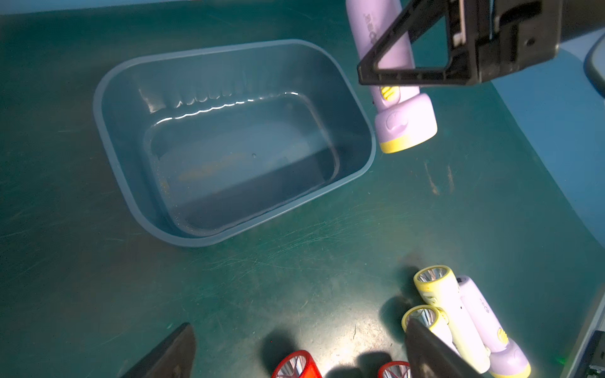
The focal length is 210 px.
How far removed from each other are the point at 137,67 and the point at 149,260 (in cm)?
16.4

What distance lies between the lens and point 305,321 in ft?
0.76

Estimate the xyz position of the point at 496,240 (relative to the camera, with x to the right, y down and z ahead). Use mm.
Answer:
(336, 62, 358)

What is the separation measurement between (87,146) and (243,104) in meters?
0.16

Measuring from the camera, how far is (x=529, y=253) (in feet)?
1.24

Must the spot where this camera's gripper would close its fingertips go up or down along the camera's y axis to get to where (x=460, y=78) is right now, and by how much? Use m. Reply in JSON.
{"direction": "up", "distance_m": 0.115}

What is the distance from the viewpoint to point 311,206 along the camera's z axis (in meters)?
0.26

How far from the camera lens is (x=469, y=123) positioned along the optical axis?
40.9 centimetres

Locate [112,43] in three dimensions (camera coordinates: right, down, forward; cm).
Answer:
(-21.0, -16.7, 23.8)

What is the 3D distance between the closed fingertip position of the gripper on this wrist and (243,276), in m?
0.14

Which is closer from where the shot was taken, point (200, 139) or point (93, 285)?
point (93, 285)

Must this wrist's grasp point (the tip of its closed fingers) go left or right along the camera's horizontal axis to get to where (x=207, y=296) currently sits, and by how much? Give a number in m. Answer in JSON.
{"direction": "left", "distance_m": 0.090}

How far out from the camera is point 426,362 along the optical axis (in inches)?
3.10

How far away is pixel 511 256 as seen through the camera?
36.1 cm

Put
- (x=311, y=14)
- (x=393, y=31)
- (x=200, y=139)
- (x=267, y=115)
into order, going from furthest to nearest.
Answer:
(x=311, y=14) > (x=267, y=115) > (x=200, y=139) > (x=393, y=31)

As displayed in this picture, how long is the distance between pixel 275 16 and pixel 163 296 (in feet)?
1.24

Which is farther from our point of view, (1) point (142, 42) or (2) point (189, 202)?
(1) point (142, 42)

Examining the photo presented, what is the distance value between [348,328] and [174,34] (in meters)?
0.40

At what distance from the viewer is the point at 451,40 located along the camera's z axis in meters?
0.12

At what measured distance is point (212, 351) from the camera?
200 mm

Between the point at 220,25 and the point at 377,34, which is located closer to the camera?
the point at 377,34

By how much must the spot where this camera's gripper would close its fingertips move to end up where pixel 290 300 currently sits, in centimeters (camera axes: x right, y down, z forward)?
(-1.0, 5.2, 13.7)

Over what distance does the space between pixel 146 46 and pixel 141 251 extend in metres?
0.22

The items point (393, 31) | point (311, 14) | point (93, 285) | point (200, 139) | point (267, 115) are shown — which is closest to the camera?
point (393, 31)

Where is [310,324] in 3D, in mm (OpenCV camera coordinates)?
(13, 127, 233)

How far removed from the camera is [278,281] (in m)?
0.23

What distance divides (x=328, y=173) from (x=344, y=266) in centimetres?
11.3
